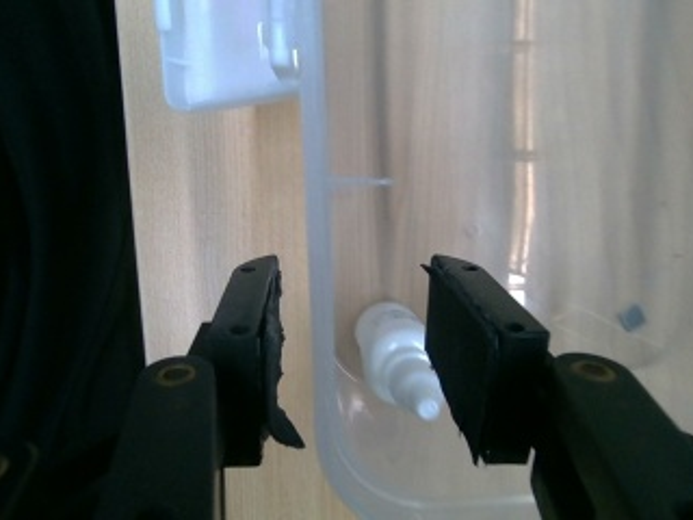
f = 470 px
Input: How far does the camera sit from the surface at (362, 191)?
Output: 21.9 cm
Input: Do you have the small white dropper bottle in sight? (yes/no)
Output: yes
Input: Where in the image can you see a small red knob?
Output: There isn't a small red knob in this view.
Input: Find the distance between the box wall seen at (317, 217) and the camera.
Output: 21.9 cm
